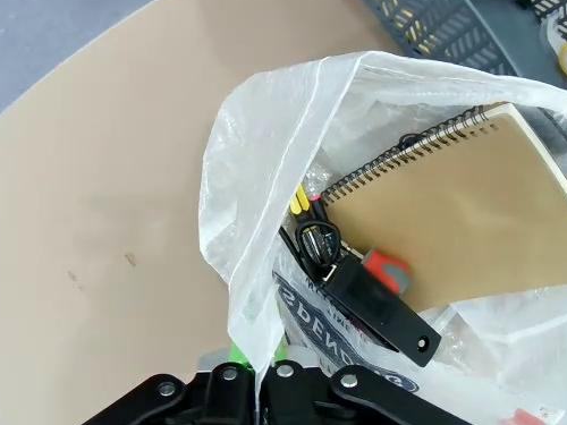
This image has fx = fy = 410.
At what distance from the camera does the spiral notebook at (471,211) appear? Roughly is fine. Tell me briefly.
23 centimetres from the camera.
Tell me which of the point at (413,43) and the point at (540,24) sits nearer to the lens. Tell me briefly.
The point at (413,43).
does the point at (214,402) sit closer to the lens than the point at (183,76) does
Yes.
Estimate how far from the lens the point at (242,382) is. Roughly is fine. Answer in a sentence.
The point at (242,382) sits about 10 centimetres away.
